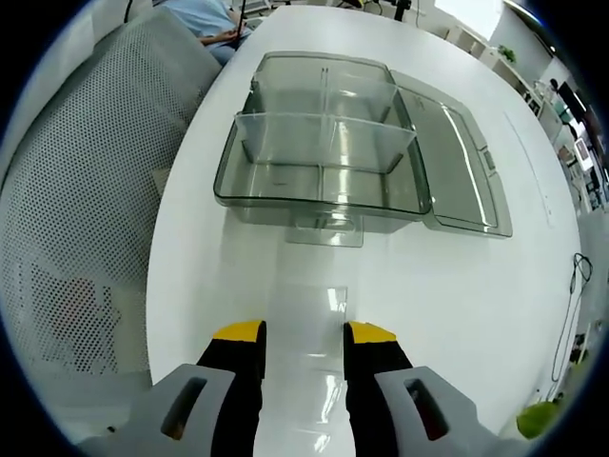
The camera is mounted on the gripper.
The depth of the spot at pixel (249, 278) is thirteen centimetres.
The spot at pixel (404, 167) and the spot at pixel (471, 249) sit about ten centimetres from each other.
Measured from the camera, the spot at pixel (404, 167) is twelve centimetres away.
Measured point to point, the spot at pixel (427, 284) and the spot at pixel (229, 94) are twenty-six centimetres apart.
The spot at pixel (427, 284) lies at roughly thirteen centimetres from the camera.
